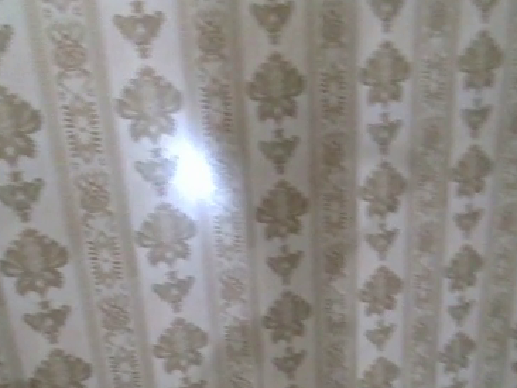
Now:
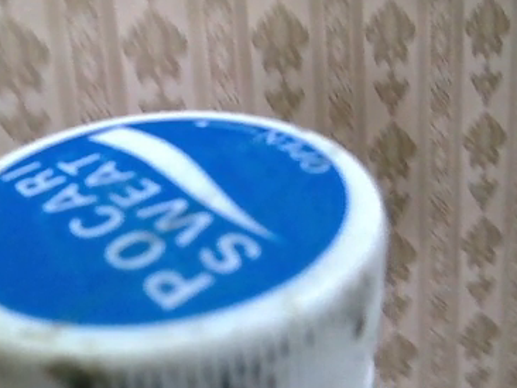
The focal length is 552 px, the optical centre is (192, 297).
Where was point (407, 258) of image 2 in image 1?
[396, 190]
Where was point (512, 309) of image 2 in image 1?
[497, 240]
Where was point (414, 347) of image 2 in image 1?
[400, 281]
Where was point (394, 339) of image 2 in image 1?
[381, 272]
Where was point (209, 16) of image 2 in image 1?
out of view
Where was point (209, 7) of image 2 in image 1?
out of view
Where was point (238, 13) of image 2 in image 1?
out of view
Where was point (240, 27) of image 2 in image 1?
out of view
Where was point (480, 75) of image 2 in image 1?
out of view
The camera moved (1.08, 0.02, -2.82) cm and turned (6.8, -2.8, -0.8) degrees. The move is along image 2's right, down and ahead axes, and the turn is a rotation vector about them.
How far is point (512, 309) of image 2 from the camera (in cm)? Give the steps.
Match in image 1: (497, 240)
Lens distortion: small
Corrected for the turn = (497, 240) rotated by (-6.8, 2.8, 0.8) degrees = (532, 310)
Shift in x = 532 - 512 = 20 px
Pixels from centre = 532 - 192 = 340 px
Depth = (focal length × move right - pixels from centre × move ahead) / shift = (552 × 1.08 - 340 × (-2.82)) / 20 = (596.16 - (-958.8)) / 20 = 1554.96 / 20 = 77.7 cm
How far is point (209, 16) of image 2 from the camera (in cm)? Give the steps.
Match in image 1: out of view, so can't triangulate
Depth by eye ≈ 56.9 cm
